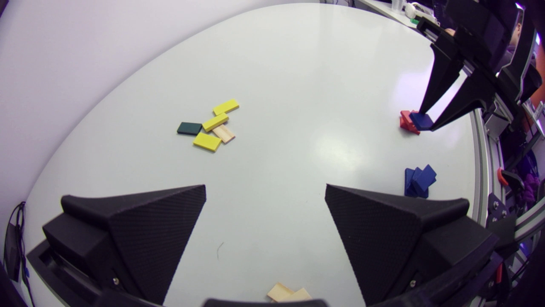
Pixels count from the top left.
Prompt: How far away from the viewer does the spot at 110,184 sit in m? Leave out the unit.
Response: 0.248

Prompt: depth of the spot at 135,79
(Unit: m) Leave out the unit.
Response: 0.443

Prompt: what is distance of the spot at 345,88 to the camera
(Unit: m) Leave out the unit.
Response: 0.335

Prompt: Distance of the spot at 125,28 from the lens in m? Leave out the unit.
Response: 0.390

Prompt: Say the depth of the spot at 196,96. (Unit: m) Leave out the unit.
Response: 0.355

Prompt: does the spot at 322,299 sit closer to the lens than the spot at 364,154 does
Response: Yes

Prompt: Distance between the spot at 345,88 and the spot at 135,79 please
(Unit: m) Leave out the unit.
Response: 0.537

